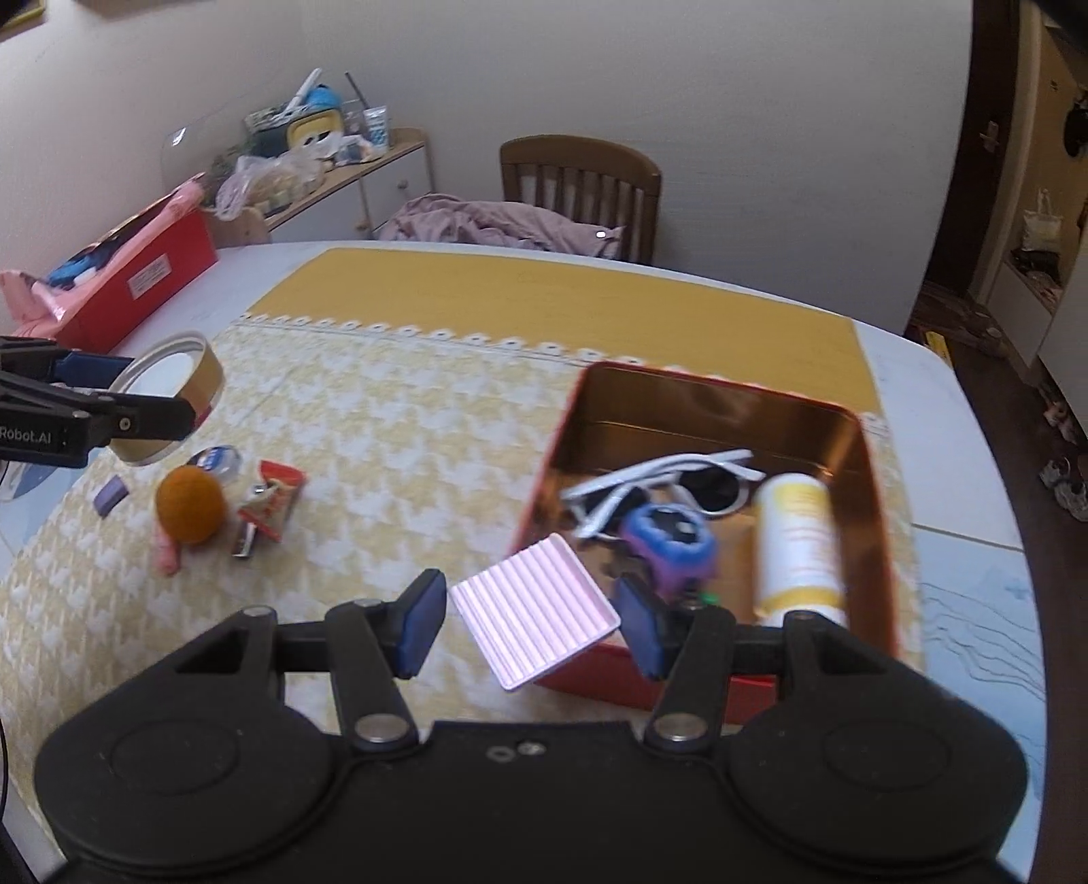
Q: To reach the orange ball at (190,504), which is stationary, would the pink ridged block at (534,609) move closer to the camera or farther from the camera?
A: Farther
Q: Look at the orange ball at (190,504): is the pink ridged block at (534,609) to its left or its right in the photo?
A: Right
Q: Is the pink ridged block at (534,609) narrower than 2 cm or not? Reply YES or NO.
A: NO
